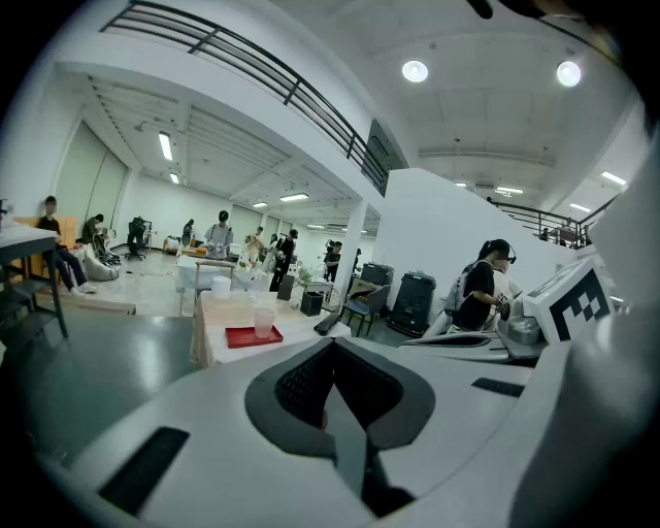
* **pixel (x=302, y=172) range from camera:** 10.1 ft
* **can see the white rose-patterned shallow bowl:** no
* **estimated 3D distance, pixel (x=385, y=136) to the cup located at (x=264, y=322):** 18.1 ft
